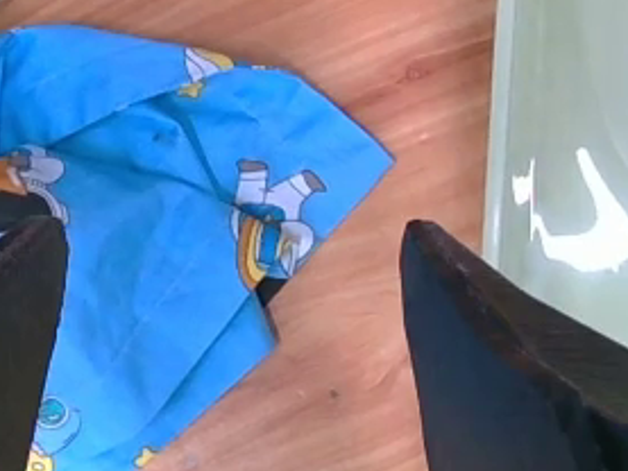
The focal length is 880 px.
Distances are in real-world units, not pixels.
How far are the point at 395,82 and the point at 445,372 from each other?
24.7 centimetres

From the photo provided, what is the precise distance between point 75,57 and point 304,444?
7.12 inches

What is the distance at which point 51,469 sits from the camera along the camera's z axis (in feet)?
1.20

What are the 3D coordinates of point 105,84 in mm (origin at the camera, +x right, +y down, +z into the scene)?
(-85, -61, 351)

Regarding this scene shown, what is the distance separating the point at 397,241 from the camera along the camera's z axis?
35.3 cm

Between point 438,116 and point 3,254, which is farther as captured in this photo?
point 438,116

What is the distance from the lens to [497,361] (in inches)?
3.70

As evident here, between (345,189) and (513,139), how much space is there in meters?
0.07

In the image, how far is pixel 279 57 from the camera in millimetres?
359

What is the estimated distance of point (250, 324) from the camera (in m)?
0.35

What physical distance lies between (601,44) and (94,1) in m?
0.21

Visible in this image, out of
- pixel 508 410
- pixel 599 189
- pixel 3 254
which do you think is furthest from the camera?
pixel 599 189

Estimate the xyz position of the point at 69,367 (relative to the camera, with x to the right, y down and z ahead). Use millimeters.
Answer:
(-94, 50, 340)

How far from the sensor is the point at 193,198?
349 mm

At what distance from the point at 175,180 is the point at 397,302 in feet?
0.33

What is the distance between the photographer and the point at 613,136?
342 mm

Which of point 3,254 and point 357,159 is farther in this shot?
point 357,159

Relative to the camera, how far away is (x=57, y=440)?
362mm

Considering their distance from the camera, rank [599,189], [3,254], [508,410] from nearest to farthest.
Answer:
[508,410] < [3,254] < [599,189]

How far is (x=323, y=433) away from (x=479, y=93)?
0.482 feet

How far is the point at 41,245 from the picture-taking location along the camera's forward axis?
5.42 inches

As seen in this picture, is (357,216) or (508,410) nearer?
(508,410)

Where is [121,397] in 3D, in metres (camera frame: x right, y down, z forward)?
(-0.074, 0.061, 0.345)
